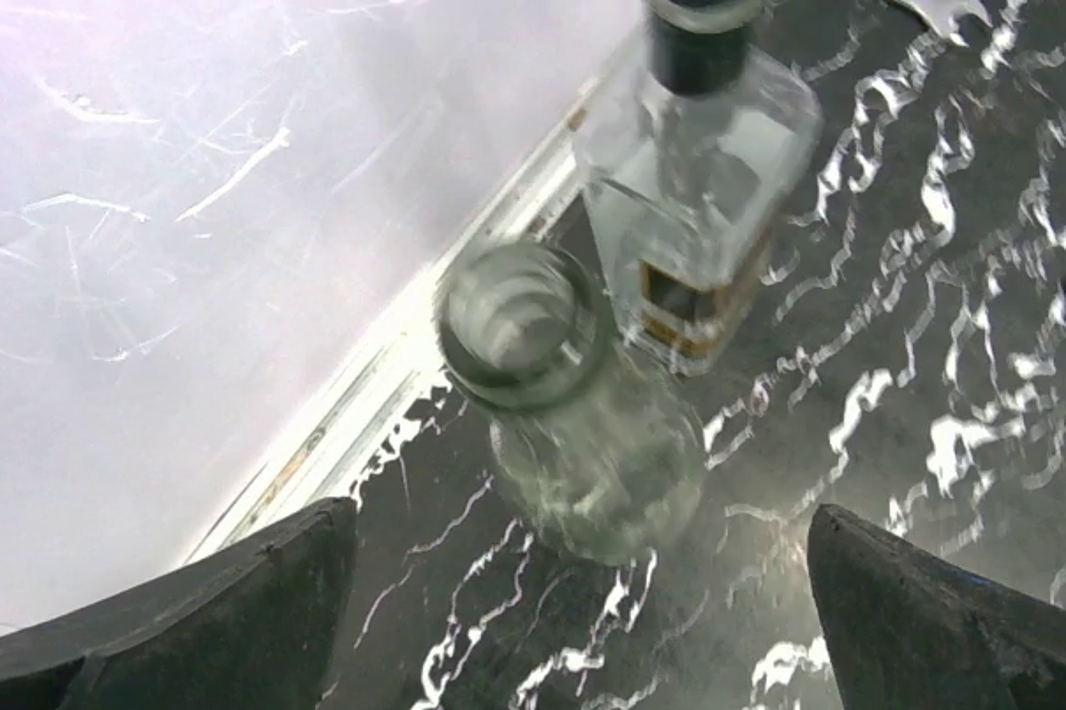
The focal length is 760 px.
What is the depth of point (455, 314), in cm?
13.5
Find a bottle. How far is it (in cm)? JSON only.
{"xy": [700, 127], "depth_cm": 22.6}
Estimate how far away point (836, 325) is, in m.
0.43
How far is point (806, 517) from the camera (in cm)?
40.9
